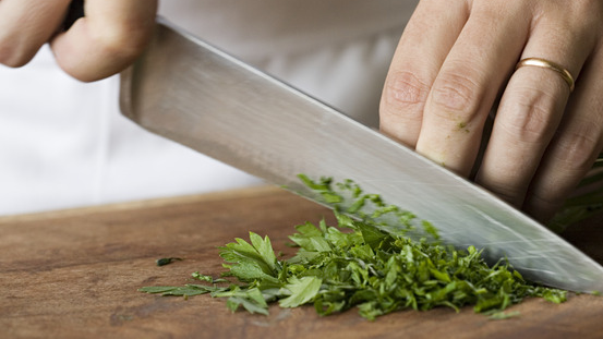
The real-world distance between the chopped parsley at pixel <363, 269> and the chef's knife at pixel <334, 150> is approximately 53 mm.
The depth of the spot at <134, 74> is 486 mm.
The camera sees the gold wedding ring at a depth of 451 mm.
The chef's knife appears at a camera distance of 475 mm.
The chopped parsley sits 443 mm from the camera.
